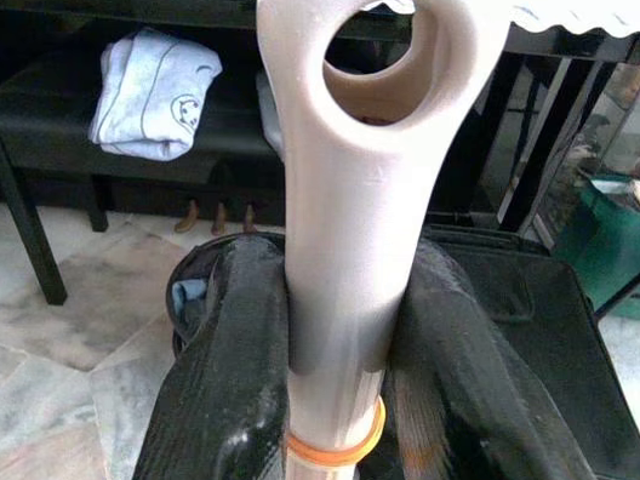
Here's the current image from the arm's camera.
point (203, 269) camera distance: 78.0 cm.
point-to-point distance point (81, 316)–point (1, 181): 32.5 cm.
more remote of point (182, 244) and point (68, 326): Point (182, 244).
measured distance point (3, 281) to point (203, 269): 58.7 cm.
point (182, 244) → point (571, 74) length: 89.8 cm.
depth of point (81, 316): 101.1 cm.
